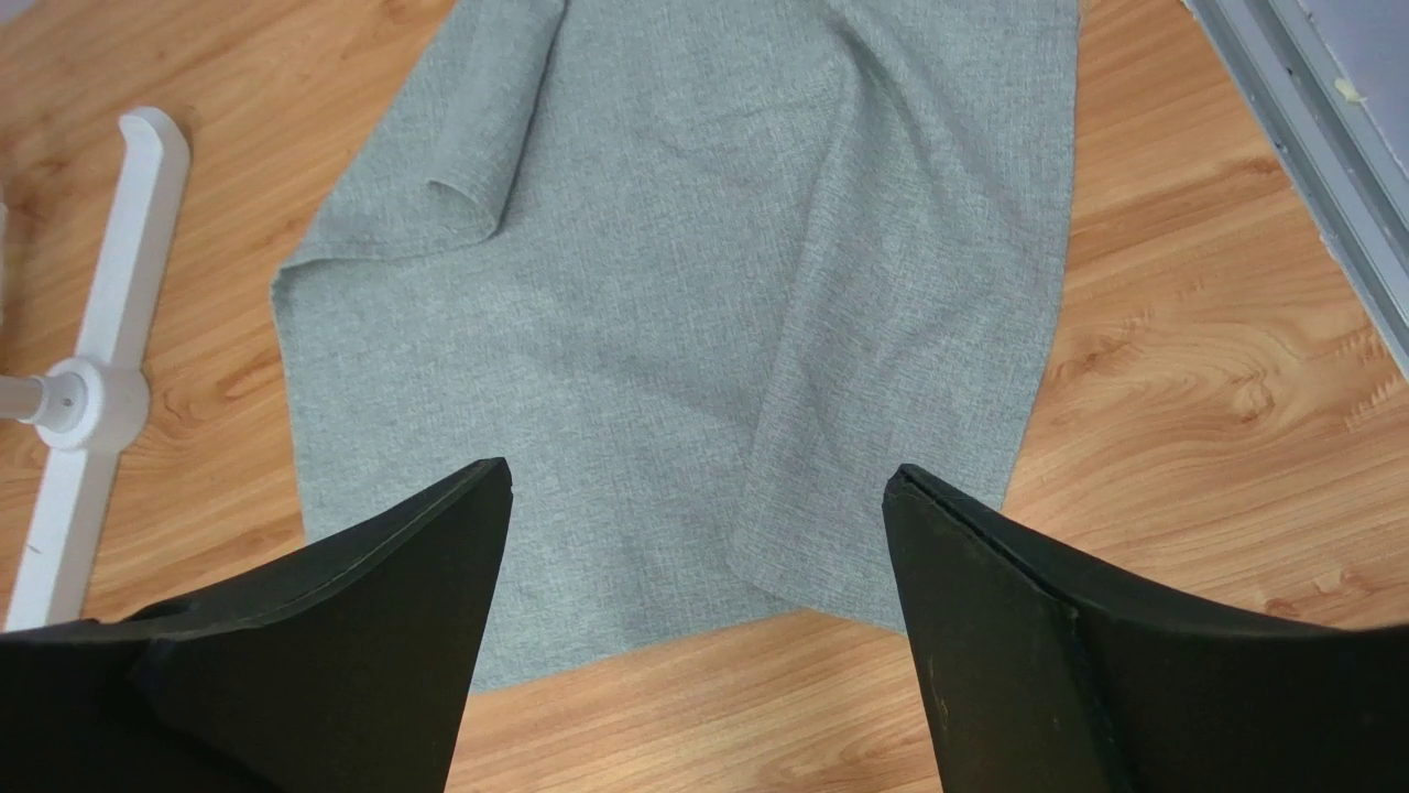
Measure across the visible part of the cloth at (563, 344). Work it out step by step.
Real size ≈ 41.2 cm
Edges: (281, 344), (1049, 344)
Size in the image = 1049 - 281 = 768 px
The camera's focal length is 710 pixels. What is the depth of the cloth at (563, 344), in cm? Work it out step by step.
Distance = focal length · real size / size in the image = 710 · 41.2 / 768 = 38.1 cm
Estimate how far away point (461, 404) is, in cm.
38.0
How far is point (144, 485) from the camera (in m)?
0.428
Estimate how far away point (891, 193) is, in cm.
33.6
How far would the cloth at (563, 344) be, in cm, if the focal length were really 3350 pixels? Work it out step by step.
Distance = focal length · real size / size in the image = 3350 · 41.2 / 768 = 179.7 cm
